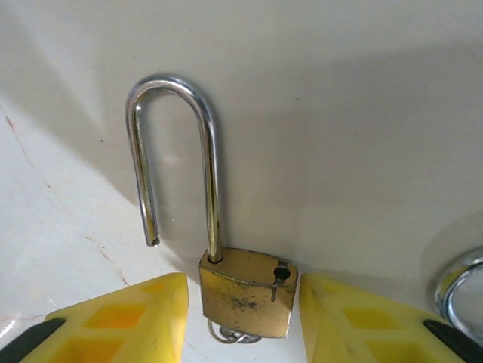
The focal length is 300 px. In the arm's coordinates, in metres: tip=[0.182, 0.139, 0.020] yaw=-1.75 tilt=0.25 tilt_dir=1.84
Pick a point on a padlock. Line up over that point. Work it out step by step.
Padlock: at (244, 295)
Where the gripper would land: (244, 287)
Gap right in the picture: about 0.001 m
Gap up in the picture: about 0.004 m
Picture right, in the arm's axes = (cos(yaw), sin(yaw)) = (cos(-1.75), sin(-1.75)) = (-0.178, -0.984)
Picture up, in the arm's axes = (-sin(yaw), cos(yaw)) = (0.984, -0.178)
Move = gap right * picture right + gap up * picture up = 0.001 * (-0.178, -0.984) + 0.004 * (0.984, -0.178) = (0.004, -0.002) m
New position = tip + move = (0.182, 0.139) + (0.004, -0.002) = (0.186, 0.137) m
Distance to move = sqrt(0.004^2 + (-0.002)^2) = 0.004 m
Lined up before moving (within 0.02 m)? 0.004 < 0.02, so yes
